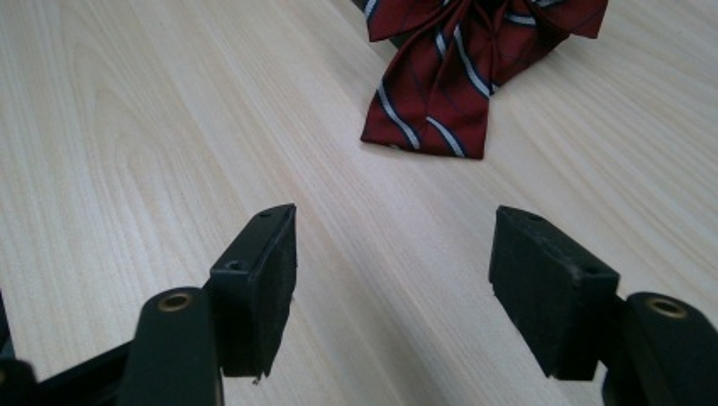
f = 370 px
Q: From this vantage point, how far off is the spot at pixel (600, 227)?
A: 17.4 centimeters.
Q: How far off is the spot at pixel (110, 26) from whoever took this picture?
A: 23.0 centimeters.
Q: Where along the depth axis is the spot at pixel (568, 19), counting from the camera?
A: 18.8 centimeters.
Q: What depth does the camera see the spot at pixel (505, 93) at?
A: 20.8 centimeters.
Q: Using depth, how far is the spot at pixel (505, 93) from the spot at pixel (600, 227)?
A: 8.7 centimeters.
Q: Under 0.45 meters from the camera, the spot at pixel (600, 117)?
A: Yes.
